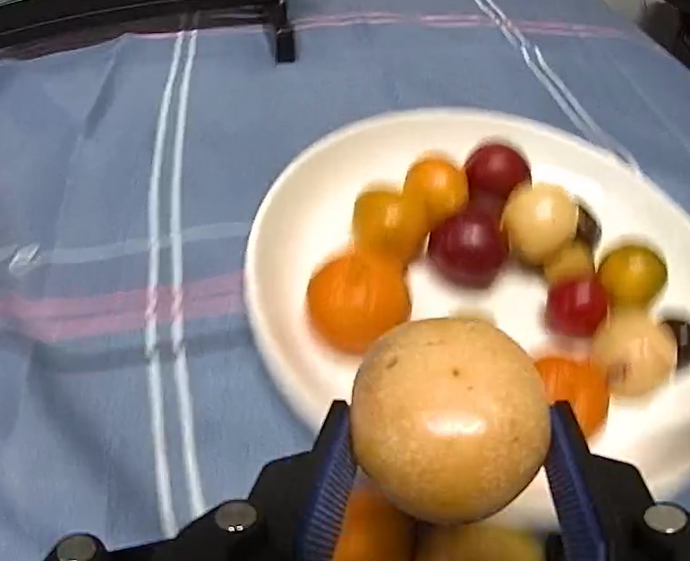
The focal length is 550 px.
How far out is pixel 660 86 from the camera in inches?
17.61

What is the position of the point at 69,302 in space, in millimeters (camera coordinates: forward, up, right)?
(261, -12, -145)

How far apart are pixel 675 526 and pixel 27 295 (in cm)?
29.4

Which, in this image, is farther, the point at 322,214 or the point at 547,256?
the point at 322,214

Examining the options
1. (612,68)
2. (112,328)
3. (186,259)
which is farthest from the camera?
(612,68)

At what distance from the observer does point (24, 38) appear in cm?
40.9

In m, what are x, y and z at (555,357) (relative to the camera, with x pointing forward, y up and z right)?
(0.206, -0.031, 0.083)

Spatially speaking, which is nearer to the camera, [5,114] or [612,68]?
[5,114]

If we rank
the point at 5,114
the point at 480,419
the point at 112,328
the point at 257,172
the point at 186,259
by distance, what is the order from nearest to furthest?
the point at 480,419
the point at 112,328
the point at 186,259
the point at 257,172
the point at 5,114

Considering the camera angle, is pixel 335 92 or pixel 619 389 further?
pixel 335 92

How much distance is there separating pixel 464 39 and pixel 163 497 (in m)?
0.443

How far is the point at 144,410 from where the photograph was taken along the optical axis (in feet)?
0.746

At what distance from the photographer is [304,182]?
0.286m

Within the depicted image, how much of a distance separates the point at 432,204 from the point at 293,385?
12.8 cm

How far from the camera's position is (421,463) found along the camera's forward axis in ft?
0.330

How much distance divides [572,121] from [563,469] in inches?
14.18

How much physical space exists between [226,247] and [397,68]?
0.234m

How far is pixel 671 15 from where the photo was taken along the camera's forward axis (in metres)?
1.165

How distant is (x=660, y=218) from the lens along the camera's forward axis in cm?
29.4

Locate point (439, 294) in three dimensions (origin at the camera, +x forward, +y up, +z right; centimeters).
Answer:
(27.1, -0.7, 4.7)

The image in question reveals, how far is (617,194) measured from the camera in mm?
312

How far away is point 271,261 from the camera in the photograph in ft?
0.822

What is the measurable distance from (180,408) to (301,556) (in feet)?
0.551
